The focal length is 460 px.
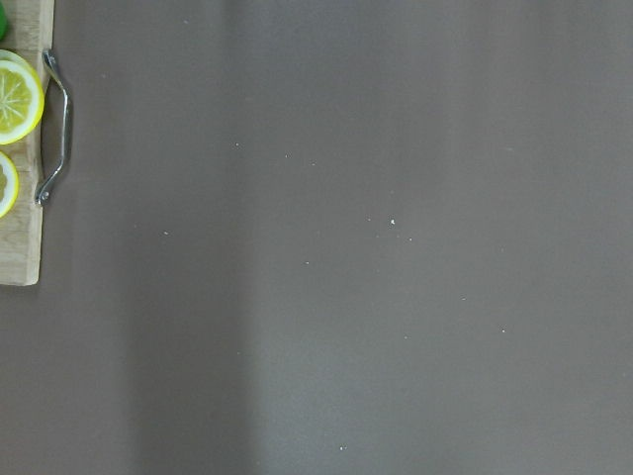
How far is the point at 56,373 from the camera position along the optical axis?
354 mm

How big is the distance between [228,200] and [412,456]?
0.812 ft

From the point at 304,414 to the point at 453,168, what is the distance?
0.23 metres

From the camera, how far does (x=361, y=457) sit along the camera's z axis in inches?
14.15

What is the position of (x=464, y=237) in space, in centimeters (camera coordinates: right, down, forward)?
(11.5, 0.1, 35.8)

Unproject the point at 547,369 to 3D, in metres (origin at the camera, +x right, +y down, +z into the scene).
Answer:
(0.181, 0.106, 0.361)

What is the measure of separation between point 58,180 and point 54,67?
3.37 inches

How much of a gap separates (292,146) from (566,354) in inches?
10.66

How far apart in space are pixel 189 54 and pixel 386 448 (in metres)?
0.34

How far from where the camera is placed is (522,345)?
1.182 feet

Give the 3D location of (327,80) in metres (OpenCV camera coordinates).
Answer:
(0.008, -0.121, 0.355)

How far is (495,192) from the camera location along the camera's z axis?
0.36 metres

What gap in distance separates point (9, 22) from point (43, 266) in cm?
18.2

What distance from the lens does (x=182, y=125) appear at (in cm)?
35.3

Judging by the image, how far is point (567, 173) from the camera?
1.178 feet

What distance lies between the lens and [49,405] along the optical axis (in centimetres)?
35.4

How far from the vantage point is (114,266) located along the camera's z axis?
0.35m

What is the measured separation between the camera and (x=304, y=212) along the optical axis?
14.00 inches
